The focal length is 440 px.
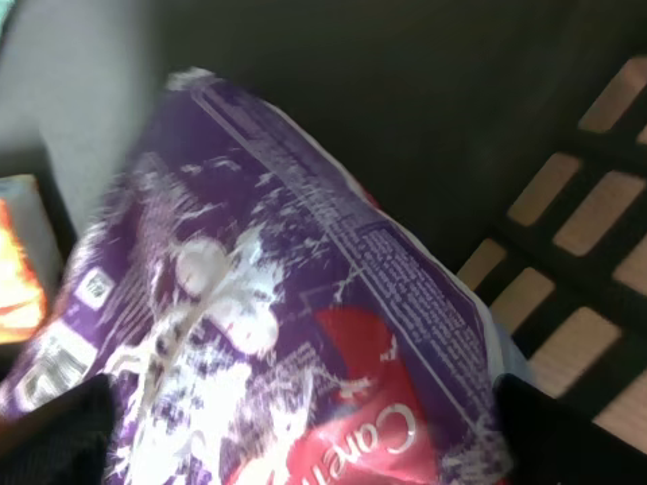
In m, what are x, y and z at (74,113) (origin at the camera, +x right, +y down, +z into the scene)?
(-0.085, -0.044, 0.144)

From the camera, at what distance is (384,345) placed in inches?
3.08

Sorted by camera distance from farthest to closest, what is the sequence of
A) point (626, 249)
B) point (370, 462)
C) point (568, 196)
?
point (568, 196), point (626, 249), point (370, 462)

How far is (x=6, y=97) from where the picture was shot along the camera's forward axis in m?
0.139

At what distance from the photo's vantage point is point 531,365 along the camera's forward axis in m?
0.125

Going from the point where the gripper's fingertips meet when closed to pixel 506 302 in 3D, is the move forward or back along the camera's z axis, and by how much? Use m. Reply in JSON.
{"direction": "forward", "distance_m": 0.047}

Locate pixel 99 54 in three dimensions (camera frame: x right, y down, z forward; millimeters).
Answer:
(-74, -62, 139)

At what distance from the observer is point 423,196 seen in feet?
0.551

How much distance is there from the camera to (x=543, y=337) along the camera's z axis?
4.93 inches

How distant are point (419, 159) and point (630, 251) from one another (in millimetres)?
72

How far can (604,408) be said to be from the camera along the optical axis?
0.340ft

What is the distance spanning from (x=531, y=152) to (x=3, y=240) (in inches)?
7.06

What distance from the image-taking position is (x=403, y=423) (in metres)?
0.075

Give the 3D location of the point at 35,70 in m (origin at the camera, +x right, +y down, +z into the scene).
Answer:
(-0.094, -0.056, 0.138)

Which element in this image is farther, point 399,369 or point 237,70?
point 237,70

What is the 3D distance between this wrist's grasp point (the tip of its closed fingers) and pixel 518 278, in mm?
85

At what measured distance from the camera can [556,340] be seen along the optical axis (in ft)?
0.399

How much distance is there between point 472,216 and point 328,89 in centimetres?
7.2

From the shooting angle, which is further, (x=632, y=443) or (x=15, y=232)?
(x=15, y=232)

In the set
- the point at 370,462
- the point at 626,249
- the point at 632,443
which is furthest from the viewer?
the point at 626,249

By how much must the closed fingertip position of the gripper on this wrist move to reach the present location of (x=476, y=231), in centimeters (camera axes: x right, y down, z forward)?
(6.3, -3.8, 7.2)

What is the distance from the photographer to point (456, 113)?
0.159m

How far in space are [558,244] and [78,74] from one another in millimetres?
162

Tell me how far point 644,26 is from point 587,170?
54 mm

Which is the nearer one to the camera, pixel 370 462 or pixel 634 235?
pixel 370 462

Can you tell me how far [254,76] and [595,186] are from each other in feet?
0.373

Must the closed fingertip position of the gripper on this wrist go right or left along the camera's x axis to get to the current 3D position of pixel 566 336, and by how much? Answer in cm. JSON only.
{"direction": "right", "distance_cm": 7.1}
